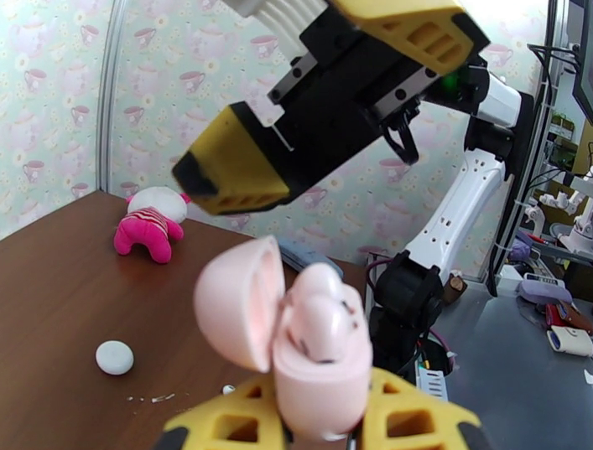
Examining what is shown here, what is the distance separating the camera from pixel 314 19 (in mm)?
163

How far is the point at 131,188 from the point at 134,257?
0.36m

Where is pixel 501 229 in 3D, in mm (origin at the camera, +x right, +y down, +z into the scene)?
(440, 11, 665)

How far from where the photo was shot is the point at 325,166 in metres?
0.19

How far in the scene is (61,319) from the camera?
39.9cm

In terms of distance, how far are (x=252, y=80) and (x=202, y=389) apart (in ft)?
2.02

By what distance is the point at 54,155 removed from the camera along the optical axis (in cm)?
67.1

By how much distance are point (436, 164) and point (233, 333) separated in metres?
0.70

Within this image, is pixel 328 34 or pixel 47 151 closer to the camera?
pixel 328 34

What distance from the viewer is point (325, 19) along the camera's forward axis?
149 millimetres

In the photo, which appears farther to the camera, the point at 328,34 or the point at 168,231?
the point at 168,231

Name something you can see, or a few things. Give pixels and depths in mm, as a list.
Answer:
- case (320, 359): 62 mm

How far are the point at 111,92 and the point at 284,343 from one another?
953 millimetres

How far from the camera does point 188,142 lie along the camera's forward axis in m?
0.80

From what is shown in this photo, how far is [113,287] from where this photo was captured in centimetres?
49.7

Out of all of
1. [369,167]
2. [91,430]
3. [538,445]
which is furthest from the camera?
[369,167]

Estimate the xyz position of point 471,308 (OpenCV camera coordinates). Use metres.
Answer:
(0.337, 0.164, 0.608)

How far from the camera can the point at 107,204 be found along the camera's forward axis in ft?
2.48
